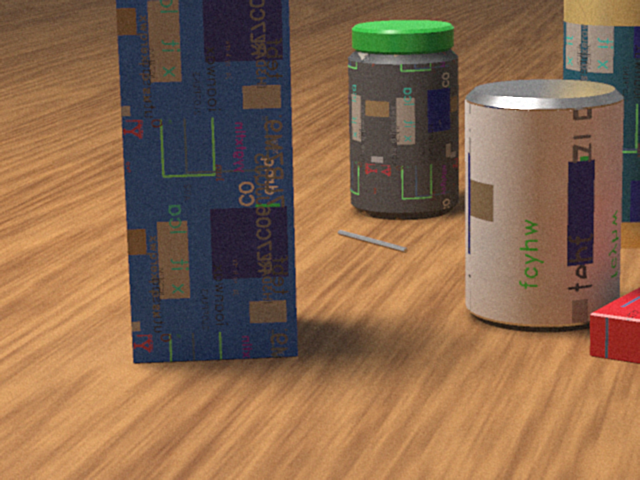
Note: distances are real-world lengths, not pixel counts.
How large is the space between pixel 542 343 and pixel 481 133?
10.1 centimetres

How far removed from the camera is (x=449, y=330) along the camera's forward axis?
0.79 metres

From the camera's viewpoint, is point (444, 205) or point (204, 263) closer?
point (204, 263)

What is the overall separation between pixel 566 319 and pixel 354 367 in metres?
0.11

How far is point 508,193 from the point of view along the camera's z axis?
0.77 m

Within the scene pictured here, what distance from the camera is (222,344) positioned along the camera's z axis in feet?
2.47

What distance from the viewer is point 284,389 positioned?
712 mm

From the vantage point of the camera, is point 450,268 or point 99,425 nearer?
point 99,425

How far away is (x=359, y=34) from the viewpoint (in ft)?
3.35

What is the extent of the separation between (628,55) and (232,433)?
1.241 ft

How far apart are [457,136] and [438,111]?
0.03 metres

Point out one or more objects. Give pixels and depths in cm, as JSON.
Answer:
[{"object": "jar", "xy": [403, 119], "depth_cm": 101.4}]

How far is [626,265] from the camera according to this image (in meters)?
0.91

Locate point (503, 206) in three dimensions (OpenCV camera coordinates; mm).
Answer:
(85, -15, 777)

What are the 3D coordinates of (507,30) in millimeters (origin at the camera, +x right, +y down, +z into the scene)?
(235, -263, 2112)

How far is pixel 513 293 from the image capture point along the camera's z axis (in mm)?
783

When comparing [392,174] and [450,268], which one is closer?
[450,268]

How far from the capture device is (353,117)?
1035 millimetres
